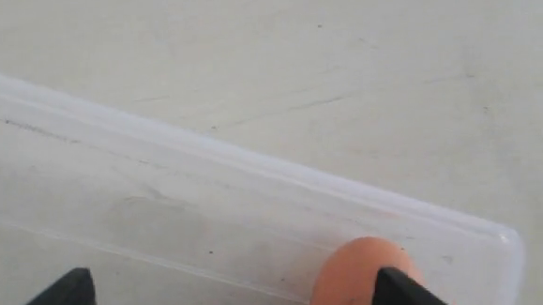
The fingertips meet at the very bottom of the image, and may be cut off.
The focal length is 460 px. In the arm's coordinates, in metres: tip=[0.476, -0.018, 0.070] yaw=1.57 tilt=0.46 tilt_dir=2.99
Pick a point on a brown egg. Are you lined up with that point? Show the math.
Brown egg: pixel (343, 288)
Spot straight below the gripper: (222, 268)
Offset right in the image: about 0.041 m
Offset up in the image: about -0.003 m
Image right, in the arm's axes = (cos(yaw), sin(yaw)) = (cos(1.57), sin(1.57)) = (0.001, 1.000)
Image up, in the arm's axes = (-sin(yaw), cos(yaw)) = (-1.000, 0.001)
Move = offset right * image right + offset up * image up = 0.041 * (0.001, 1.000) + (-0.003) * (-1.000, 0.001) = (0.003, 0.041) m
Goal = tip + move = (0.476, -0.018) + (0.003, 0.041) = (0.479, 0.023) m
Length of the move = sqrt(0.003^2 + 0.041^2) = 0.041 m
Lined up (within 0.02 m)? 0.041 >= 0.02, so no
